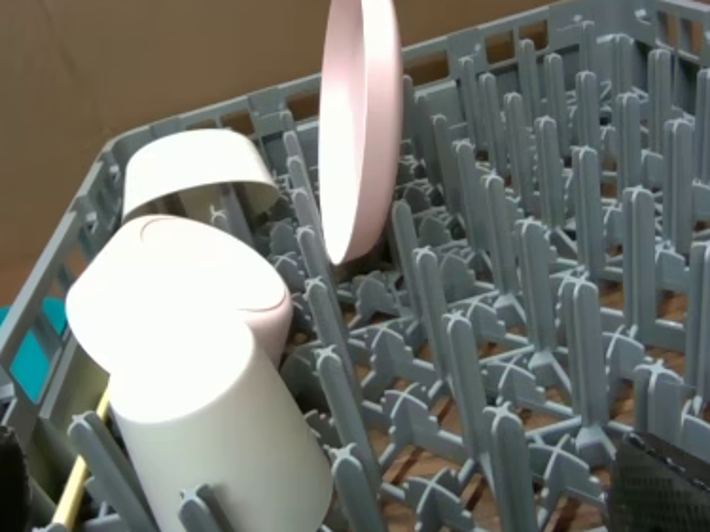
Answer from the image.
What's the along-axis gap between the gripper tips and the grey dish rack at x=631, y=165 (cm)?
33.6

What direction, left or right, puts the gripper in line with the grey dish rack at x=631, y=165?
right

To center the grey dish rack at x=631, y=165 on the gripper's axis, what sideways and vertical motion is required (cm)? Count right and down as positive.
(21.6, 5.9)

